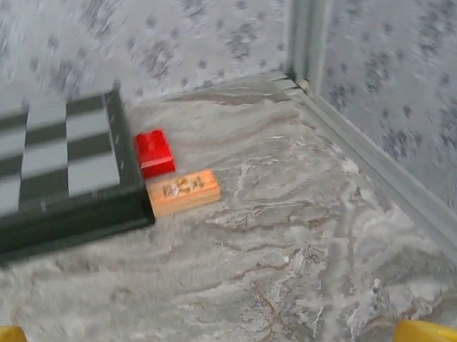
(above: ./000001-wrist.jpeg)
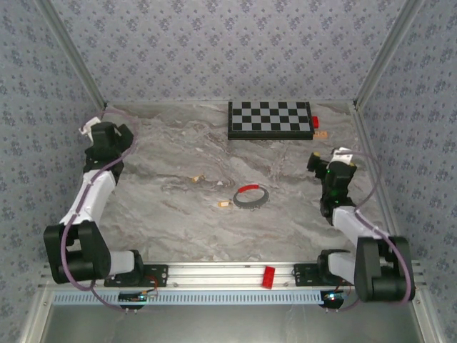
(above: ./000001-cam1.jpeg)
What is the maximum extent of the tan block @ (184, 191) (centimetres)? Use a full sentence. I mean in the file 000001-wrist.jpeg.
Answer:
Taking its longest dimension, the tan block @ (184, 191) measures about 6.0 centimetres.
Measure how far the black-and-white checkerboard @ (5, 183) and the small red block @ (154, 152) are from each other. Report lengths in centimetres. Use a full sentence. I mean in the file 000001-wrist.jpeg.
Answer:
The distance from the black-and-white checkerboard @ (5, 183) to the small red block @ (154, 152) is 13.2 centimetres.
